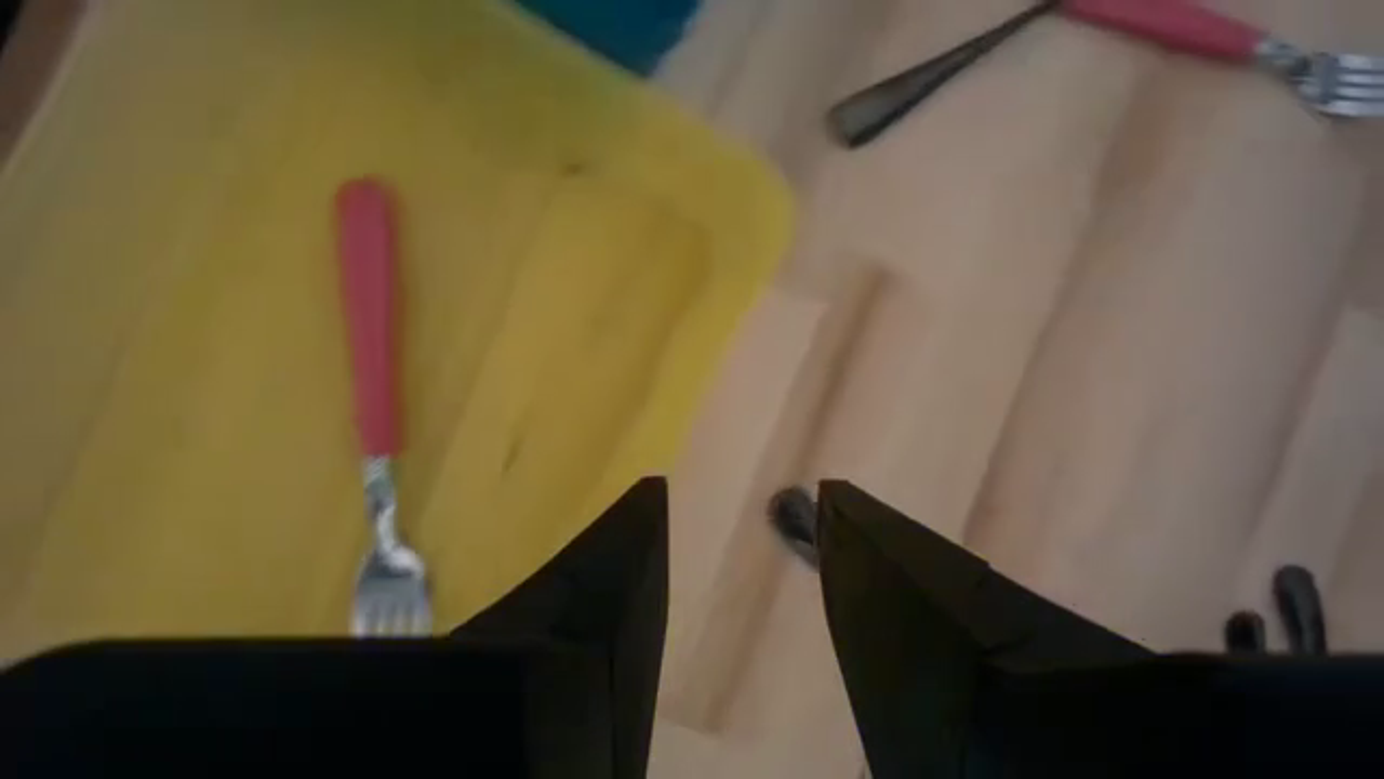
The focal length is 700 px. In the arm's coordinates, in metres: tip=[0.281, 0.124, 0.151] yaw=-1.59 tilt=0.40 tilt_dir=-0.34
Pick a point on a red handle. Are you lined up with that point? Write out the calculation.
Red handle: pixel (362, 195)
Spot straight below the gripper: (671, 458)
Offset right in the picture: about -0.110 m
Offset up in the picture: about 0.093 m
Picture right, in the arm's axes = (cos(yaw), sin(yaw)) = (cos(-1.59), sin(-1.59)) = (-0.019, -1.000)
Picture up, in the arm's axes = (-sin(yaw), cos(yaw)) = (1.000, -0.019)
Move = offset right * picture right + offset up * picture up = -0.110 * (-0.019, -1.000) + 0.093 * (1.000, -0.019) = (0.095, 0.108) m
New position = tip + move = (0.281, 0.124) + (0.095, 0.108) = (0.376, 0.232) m
Length of the move = sqrt(0.095^2 + 0.108^2) = 0.144 m
Lined up (within 0.02 m)? 0.144 >= 0.02, so no
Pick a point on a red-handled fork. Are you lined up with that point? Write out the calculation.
Red-handled fork: pixel (1337, 78)
Spot straight below the gripper: (671, 458)
Offset right in the picture: about 0.302 m
Offset up in the picture: about 0.166 m
Picture right, in the arm's axes = (cos(yaw), sin(yaw)) = (cos(-1.59), sin(-1.59)) = (-0.019, -1.000)
Picture up, in the arm's axes = (-sin(yaw), cos(yaw)) = (1.000, -0.019)
Move = offset right * picture right + offset up * picture up = 0.302 * (-0.019, -1.000) + 0.166 * (1.000, -0.019) = (0.160, -0.305) m
New position = tip + move = (0.281, 0.124) + (0.160, -0.305) = (0.441, -0.181) m
Length of the move = sqrt(0.160^2 + (-0.305)^2) = 0.344 m
Lined up (within 0.02 m)? 0.344 >= 0.02, so no
